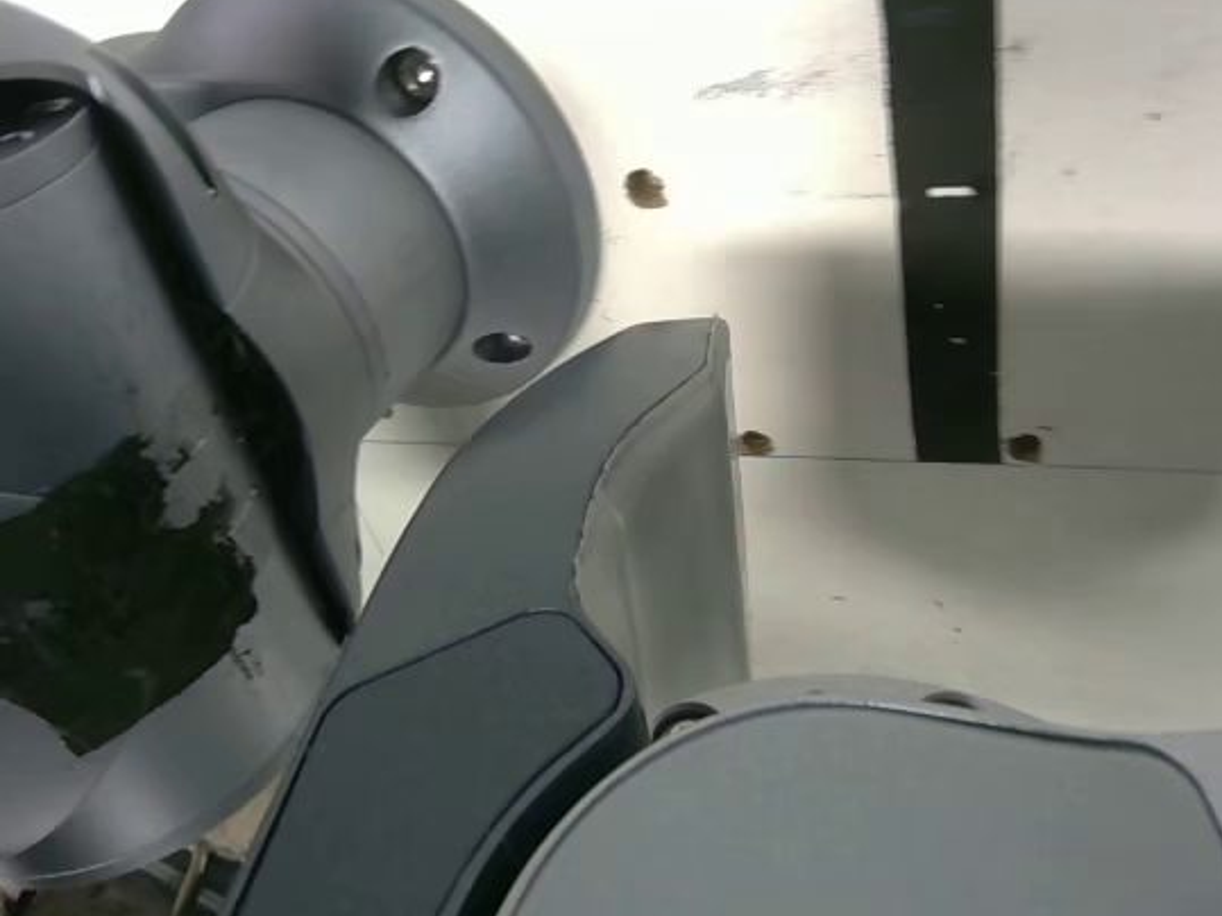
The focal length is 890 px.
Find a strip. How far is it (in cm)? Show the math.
Pixel: (935, 162)
Edge pixels: (894, 164), (996, 163)
Size in pixels = √((996 - 894)² + (164 - 163)²) = 102 px
True size ≈ 1.9 cm
Distance from the camera = focal length × true size / size in pixels = 890 × 1.9 / 102 = 16.6 cm
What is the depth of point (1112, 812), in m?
0.052
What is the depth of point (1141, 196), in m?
0.163
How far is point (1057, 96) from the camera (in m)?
0.156
